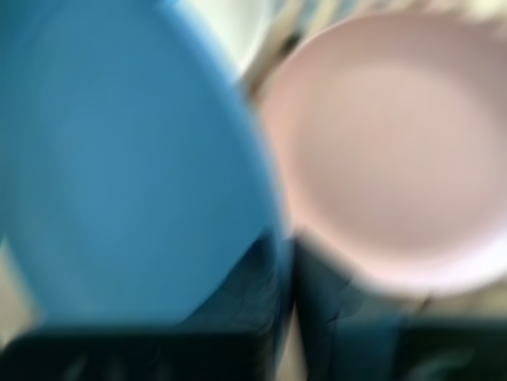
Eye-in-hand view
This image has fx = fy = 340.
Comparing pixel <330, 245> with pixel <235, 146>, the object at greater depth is pixel <330, 245>.
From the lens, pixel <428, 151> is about 0.244 m away.
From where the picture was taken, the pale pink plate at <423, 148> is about 0.245 m away.
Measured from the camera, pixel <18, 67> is 0.151 m away.
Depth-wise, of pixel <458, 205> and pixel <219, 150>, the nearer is pixel <219, 150>.
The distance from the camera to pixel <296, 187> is 0.241 m.
